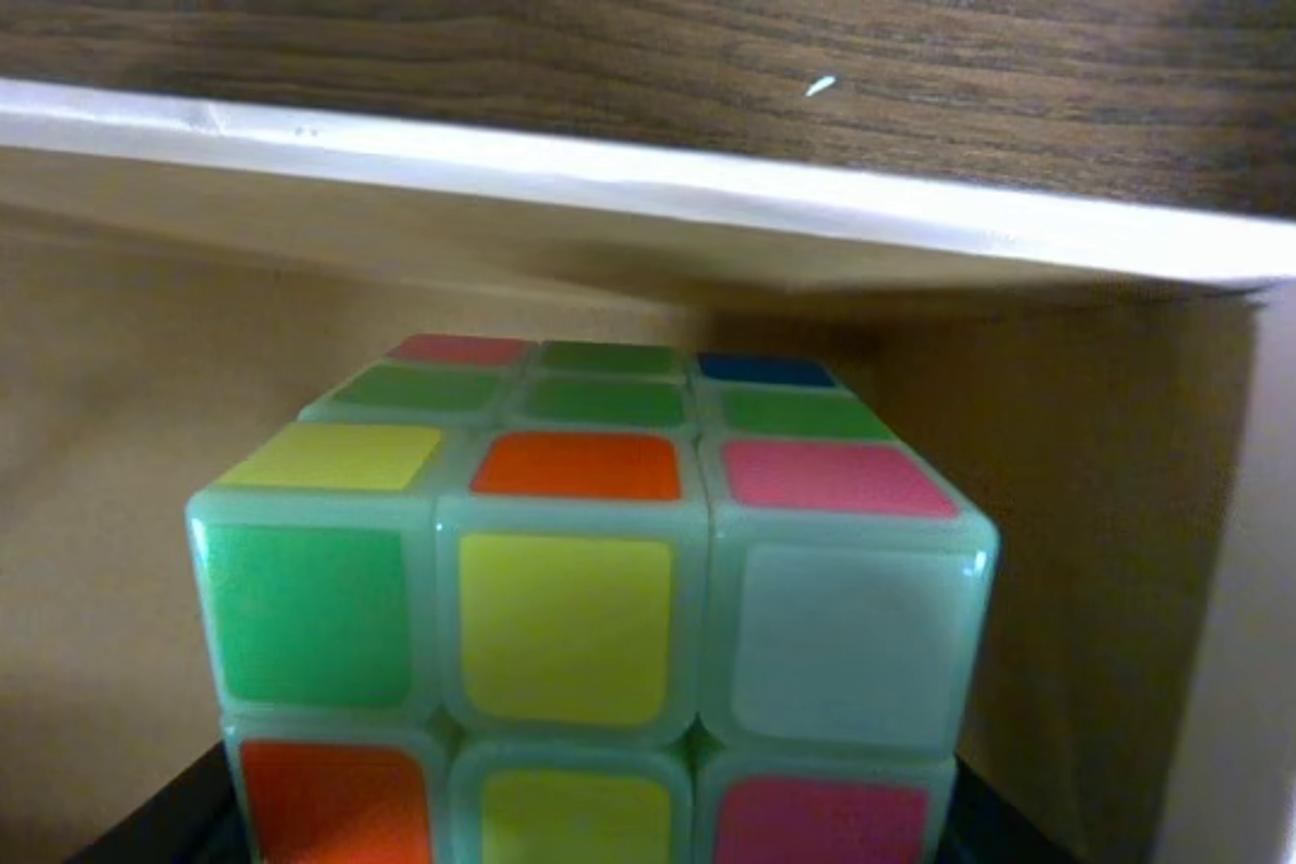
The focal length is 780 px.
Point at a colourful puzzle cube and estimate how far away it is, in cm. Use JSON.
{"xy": [562, 802], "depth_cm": 6.1}
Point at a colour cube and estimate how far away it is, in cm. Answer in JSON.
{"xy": [606, 555], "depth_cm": 5.4}
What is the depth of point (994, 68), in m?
0.145
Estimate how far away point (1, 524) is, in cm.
16.9
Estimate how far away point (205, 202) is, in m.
0.078
